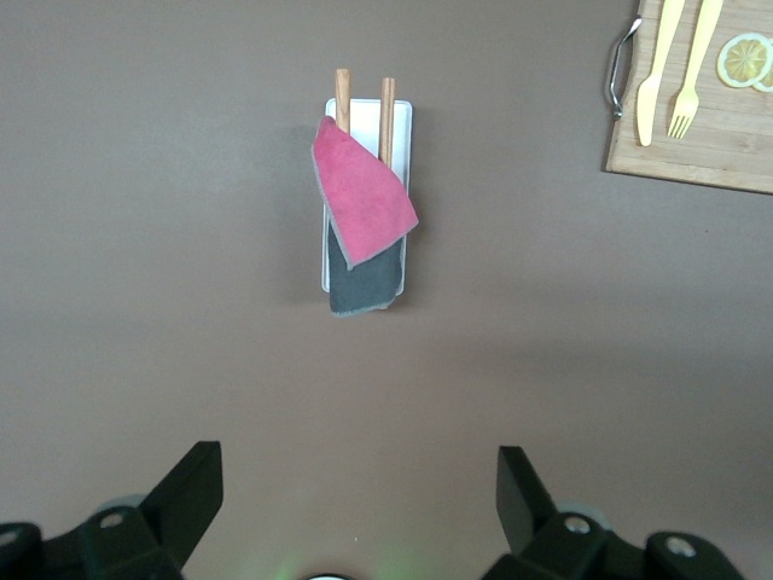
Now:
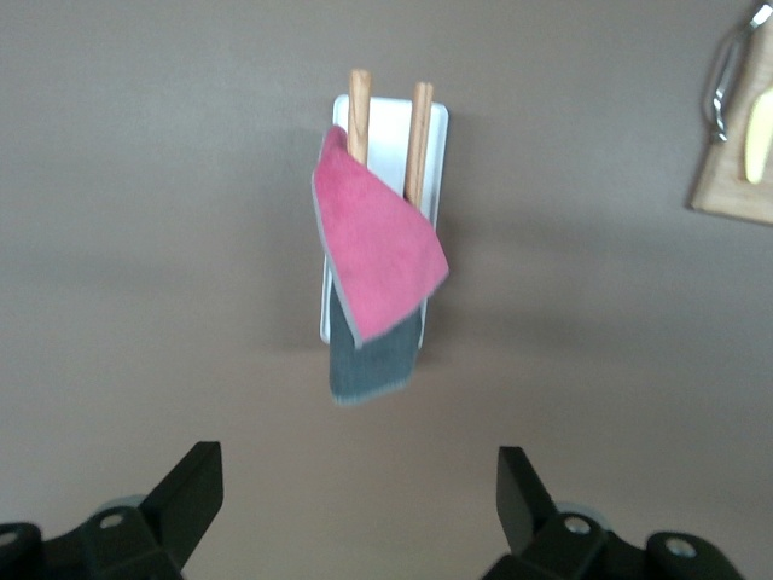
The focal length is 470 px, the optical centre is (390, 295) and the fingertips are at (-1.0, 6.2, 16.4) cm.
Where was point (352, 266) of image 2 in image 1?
[342, 206]
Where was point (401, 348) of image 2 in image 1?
[383, 273]
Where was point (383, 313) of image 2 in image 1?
[367, 243]
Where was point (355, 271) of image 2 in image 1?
[345, 210]
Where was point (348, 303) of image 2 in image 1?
[341, 235]
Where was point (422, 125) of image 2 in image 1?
[388, 106]
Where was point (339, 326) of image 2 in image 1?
[335, 254]
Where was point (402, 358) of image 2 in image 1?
[384, 281]
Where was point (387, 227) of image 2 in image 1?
[367, 179]
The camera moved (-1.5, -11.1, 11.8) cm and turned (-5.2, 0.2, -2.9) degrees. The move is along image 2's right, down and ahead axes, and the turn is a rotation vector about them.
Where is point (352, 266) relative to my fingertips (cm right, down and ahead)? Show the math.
Same point in image 1: (342, 206)
Lens distortion: small
Corrected for the turn = (342, 206) rotated by (5.2, -0.2, 2.9) degrees = (345, 158)
Disparity in y = 158 - 266 = -108 px
Pixels from centre = 158 - 295 = -137 px
Depth = (focal length × move down - pixels from centre × move ahead) / disparity = (470 × (-11.1) - (-137) × 11.8) / (-108) = (-5217 - (-1616.6)) / (-108) = -3600.4 / (-108) = 33.3 cm
Right of the camera = (x - centre x) × depth / focal length = (352 - 390) × 33.3 / 470 = -2.7 cm
Down from the camera = (y - centre y) × depth / focal length = (266 - 295) × 33.3 / 470 = -2.1 cm
Offset = (right, down, depth) - fingertips = (-2.7, -2.1, 33.3) - (-1.0, 6.2, 16.4) = (-1.7, -8.3, 16.9) cm
If I closed now, would that point be between the fingertips? no
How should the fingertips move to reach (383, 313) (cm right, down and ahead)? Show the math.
Same point in image 1: (367, 243)
Lens distortion: small
Corrected for the turn = (367, 243) rotated by (5.2, -0.2, 2.9) degrees = (369, 198)
Disparity in y = 198 - 313 = -115 px
Pixels from centre = 198 - 295 = -97 px
Depth = (focal length × move down - pixels from centre × move ahead) / disparity = (470 × (-11.1) - (-97) × 11.8) / (-115) = (-5217 - (-1144.6)) / (-115) = -4072.4 / (-115) = 35.4 cm
Right of the camera = (x - centre x) × depth / focal length = (383 - 390) × 35.4 / 470 = -0.5 cm
Down from the camera = (y - centre y) × depth / focal length = (313 - 295) × 35.4 / 470 = 1.4 cm
Offset = (right, down, depth) - fingertips = (-0.5, 1.4, 35.4) - (-1.0, 6.2, 16.4) = (0.5, -4.8, 19.0) cm
If I closed now, would that point be between the fingertips? no
